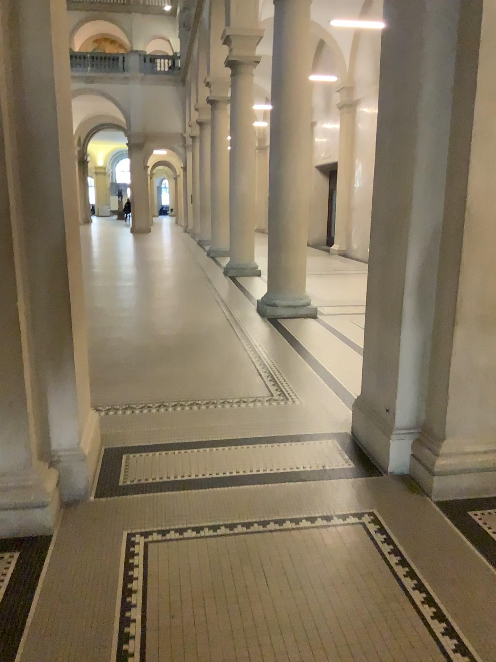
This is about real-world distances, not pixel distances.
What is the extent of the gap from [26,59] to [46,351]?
1312 millimetres

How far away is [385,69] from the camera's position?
3.12 metres

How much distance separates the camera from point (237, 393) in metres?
4.38

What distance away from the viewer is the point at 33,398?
103 inches

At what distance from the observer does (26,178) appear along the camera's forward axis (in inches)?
96.0

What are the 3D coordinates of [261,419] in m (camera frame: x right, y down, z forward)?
(0.10, 0.68, 3.94)

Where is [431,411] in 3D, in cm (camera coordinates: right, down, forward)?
(100, 48, 299)

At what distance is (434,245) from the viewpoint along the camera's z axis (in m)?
2.85

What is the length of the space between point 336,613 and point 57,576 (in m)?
1.14

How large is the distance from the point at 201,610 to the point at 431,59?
269 centimetres

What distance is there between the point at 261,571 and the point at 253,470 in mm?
887

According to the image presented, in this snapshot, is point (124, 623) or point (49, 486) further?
point (49, 486)

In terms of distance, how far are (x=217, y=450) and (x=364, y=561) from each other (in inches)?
51.1

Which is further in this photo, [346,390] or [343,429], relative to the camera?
[346,390]

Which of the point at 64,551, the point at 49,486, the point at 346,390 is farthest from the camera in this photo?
the point at 346,390

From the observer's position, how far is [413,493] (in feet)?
9.71

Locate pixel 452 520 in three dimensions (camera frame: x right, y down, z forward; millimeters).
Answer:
(1009, 963, 2701)

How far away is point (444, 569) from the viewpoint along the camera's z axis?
233 centimetres

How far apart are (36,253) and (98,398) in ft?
6.33

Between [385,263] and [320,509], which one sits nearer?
[320,509]

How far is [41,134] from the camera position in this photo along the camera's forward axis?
2.47 meters

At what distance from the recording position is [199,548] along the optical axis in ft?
8.08

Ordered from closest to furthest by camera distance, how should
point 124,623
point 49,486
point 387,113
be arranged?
point 124,623 → point 49,486 → point 387,113
